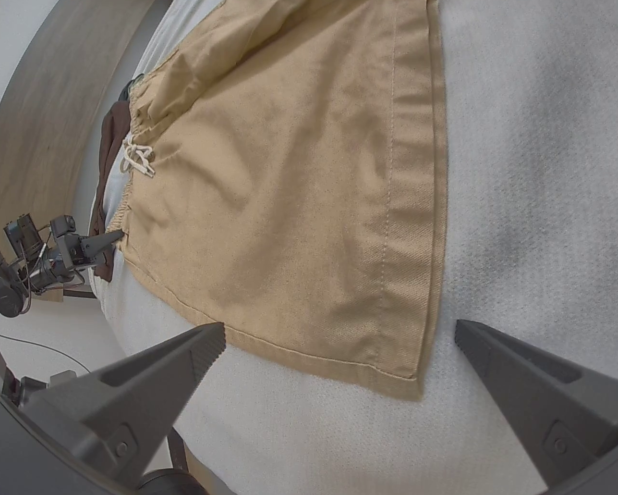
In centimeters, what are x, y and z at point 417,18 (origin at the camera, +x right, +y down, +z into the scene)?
(5.5, -11.9, 8.9)

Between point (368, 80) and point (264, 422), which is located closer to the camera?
point (368, 80)

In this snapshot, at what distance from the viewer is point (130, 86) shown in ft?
1.40

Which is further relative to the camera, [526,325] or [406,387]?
[406,387]

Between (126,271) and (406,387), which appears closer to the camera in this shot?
(406,387)

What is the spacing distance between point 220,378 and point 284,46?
26.1 centimetres

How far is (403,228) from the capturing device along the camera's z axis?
0.324 ft

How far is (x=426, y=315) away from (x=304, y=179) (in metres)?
0.09

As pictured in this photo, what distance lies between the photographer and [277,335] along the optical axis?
0.15 m

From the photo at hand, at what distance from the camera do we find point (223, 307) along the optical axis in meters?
0.19

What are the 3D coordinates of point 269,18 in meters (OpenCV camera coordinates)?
(-0.037, -0.173, 0.143)

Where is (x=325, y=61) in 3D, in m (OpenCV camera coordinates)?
(0.008, -0.113, 0.127)

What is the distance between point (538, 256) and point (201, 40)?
0.32m

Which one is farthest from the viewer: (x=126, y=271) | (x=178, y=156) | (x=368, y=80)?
(x=126, y=271)

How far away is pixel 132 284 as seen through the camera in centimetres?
35.7

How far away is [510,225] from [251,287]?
0.481ft

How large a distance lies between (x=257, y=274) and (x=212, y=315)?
0.06m

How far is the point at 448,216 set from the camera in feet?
0.29

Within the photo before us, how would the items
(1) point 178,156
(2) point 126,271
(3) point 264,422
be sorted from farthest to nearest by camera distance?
(2) point 126,271 > (1) point 178,156 > (3) point 264,422

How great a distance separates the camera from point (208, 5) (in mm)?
336

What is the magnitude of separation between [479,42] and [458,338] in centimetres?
13.1

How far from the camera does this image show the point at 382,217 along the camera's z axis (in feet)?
0.35

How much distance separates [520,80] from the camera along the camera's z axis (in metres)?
0.06
